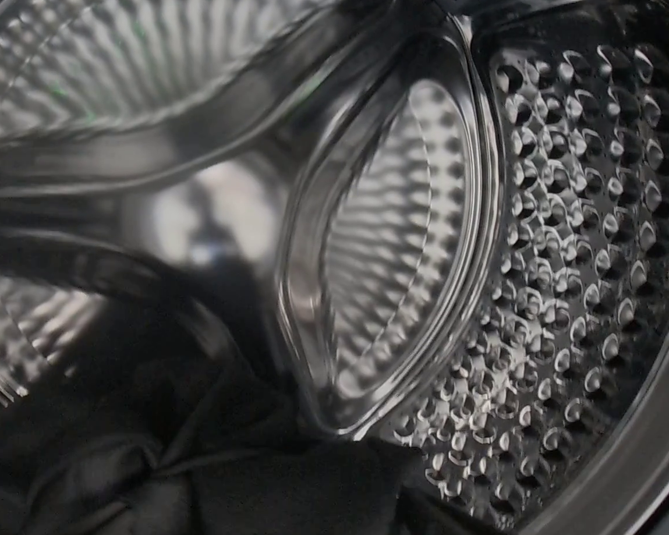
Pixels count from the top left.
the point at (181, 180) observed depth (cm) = 15.5
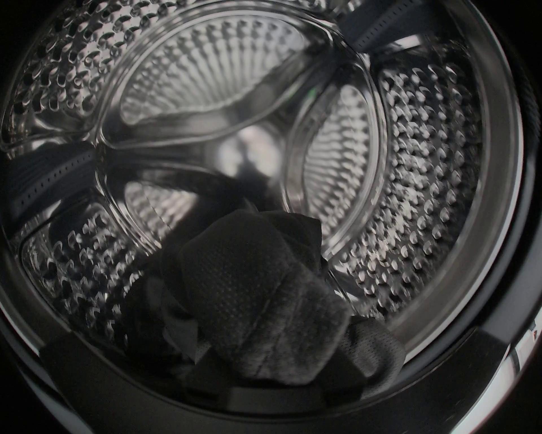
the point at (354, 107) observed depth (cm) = 20.6
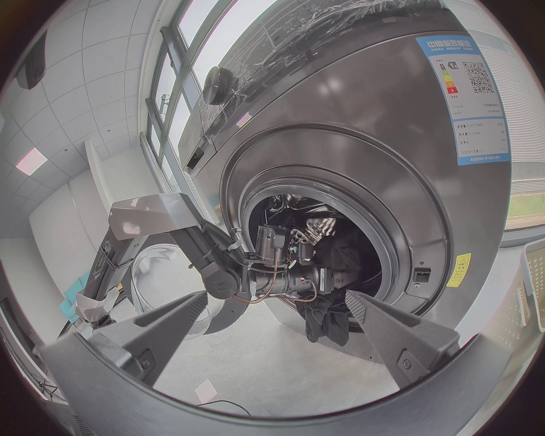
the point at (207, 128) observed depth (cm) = 22.0
